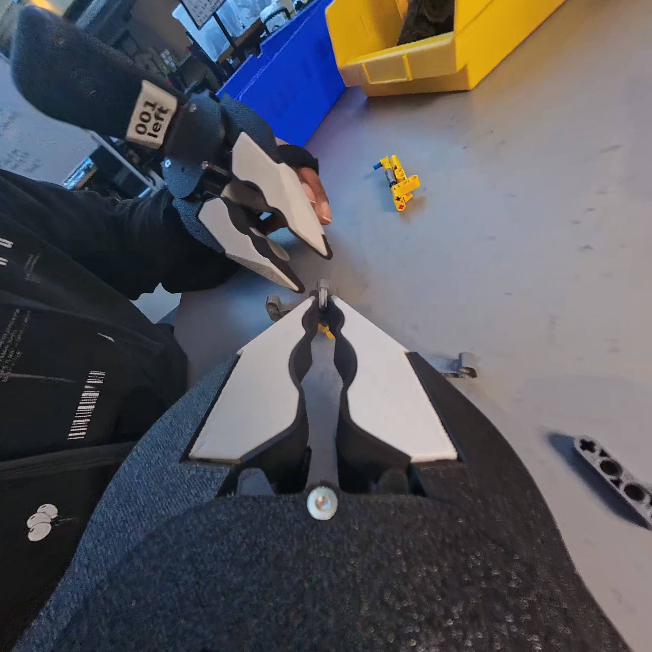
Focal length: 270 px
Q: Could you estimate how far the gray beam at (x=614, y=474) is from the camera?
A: 9.9 cm
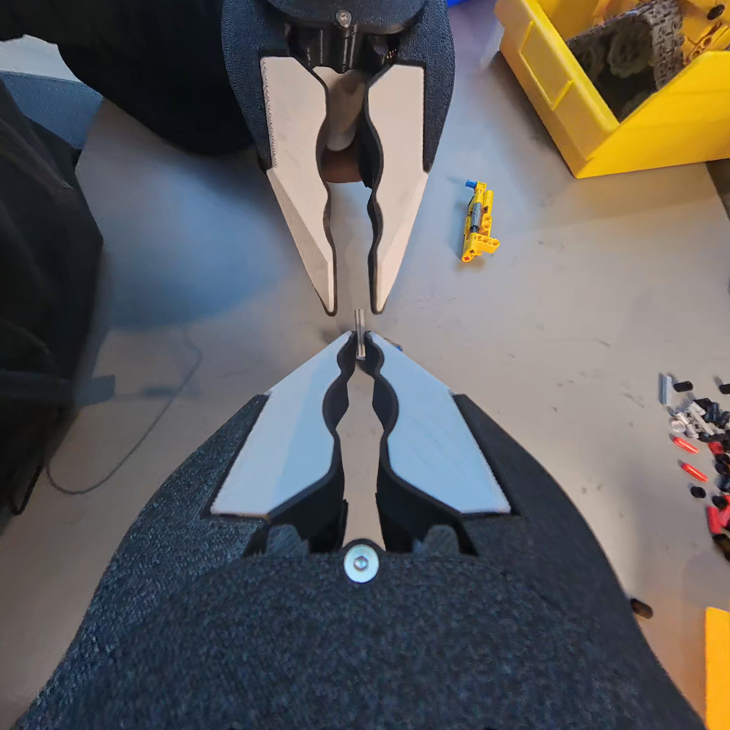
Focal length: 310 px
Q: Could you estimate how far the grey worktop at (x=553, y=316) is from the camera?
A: 24.1 cm
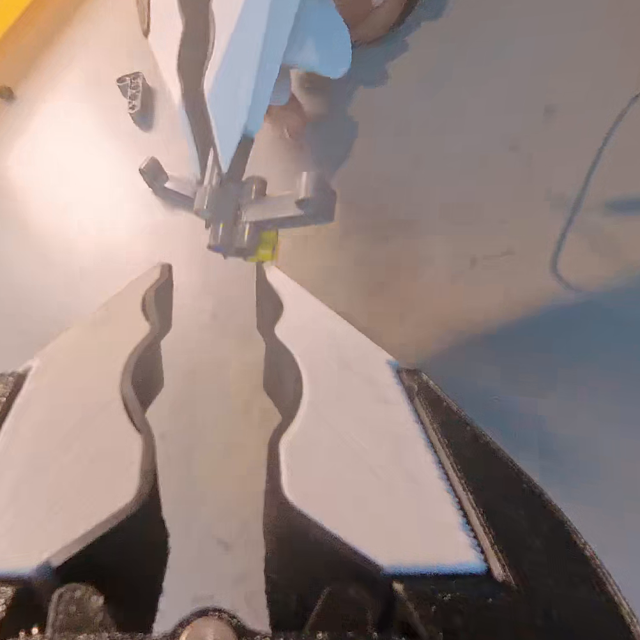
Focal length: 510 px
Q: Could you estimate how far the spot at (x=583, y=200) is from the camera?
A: 20.3 cm
